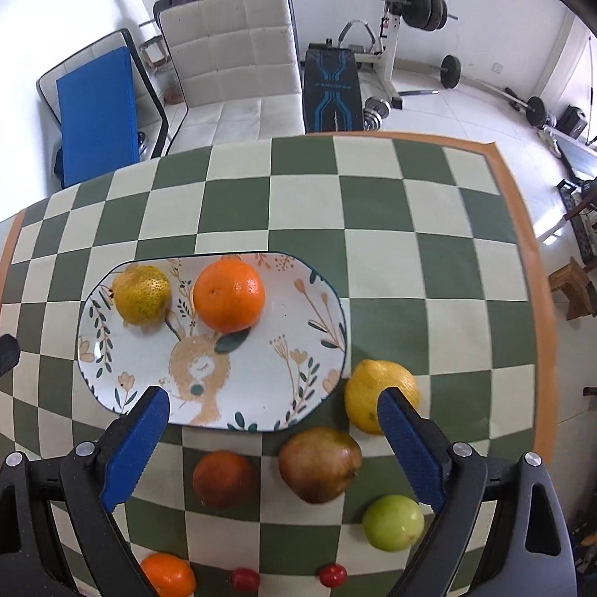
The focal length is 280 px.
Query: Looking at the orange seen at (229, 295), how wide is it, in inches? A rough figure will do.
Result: My estimate is 2 in.
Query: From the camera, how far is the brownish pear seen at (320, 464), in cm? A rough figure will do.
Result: 18 cm.
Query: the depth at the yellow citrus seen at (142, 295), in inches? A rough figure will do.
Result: Close to 9 in.
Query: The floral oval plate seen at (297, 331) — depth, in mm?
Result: About 253 mm.
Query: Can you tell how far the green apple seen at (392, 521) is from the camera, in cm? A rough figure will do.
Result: It's 17 cm away.
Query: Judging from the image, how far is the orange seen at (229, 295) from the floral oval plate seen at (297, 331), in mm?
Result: Approximately 73 mm.
